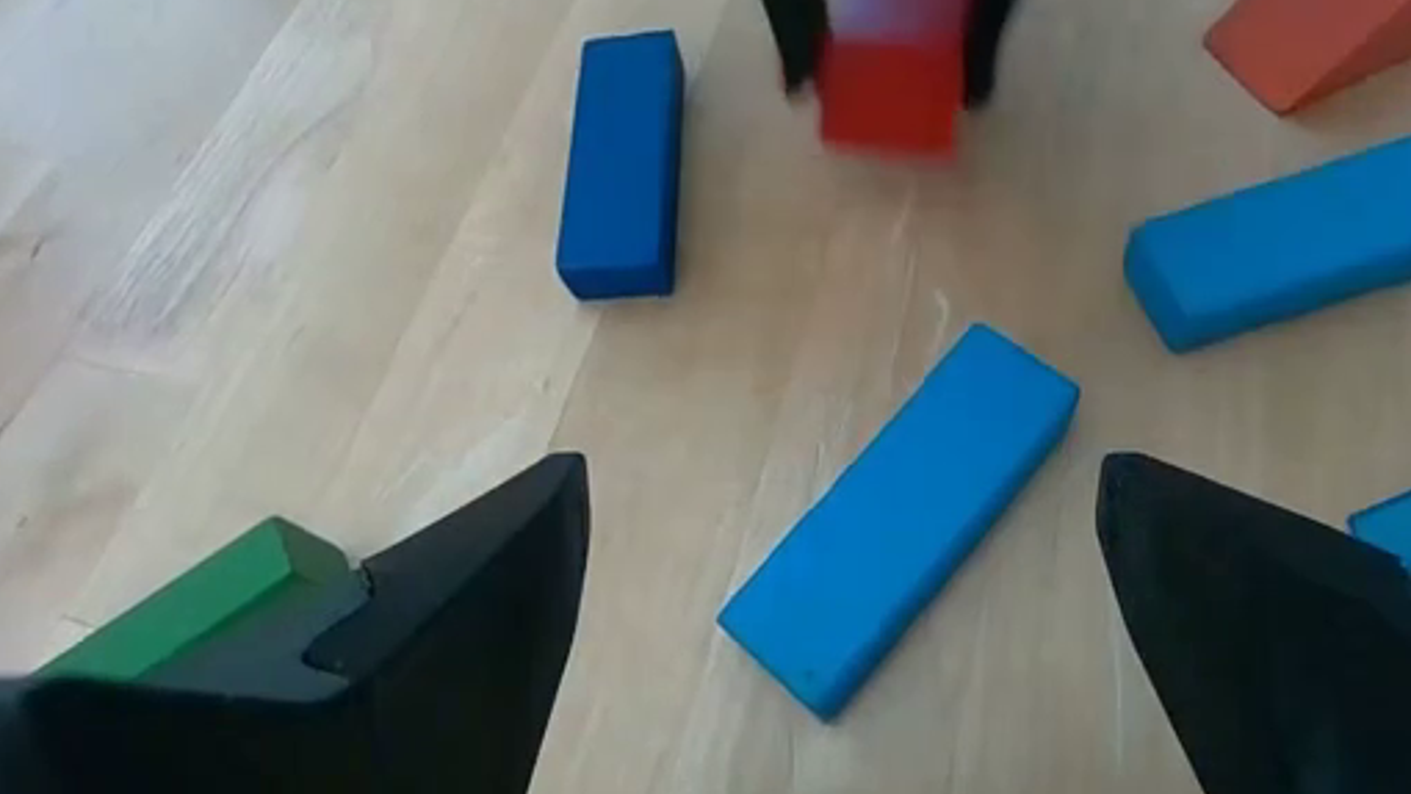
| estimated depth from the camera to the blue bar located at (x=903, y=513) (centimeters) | 16 |
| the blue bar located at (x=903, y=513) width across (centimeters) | 3 |
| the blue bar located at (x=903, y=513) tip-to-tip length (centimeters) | 8 |
